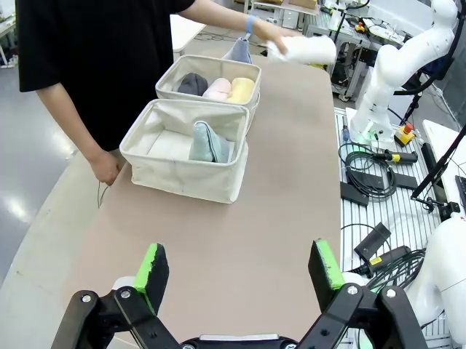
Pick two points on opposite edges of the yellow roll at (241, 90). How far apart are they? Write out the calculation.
Physical span ≈ 6.8 cm
Edges: (231, 88), (252, 93)
Span in pixels = √((252 − 231)² + (93 − 88)²) = 22 px
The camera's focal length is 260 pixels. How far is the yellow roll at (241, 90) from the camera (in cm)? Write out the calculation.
Depth = focal length × physical span / span in pixels = 260 × 6.8 / 22 = 80.4 cm
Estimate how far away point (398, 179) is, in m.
0.892
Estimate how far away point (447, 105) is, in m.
2.612
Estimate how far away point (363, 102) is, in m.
0.970
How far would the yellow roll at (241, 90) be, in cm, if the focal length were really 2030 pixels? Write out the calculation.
Depth = focal length × physical span / span in pixels = 2030 × 6.8 / 22 = 627.5 cm
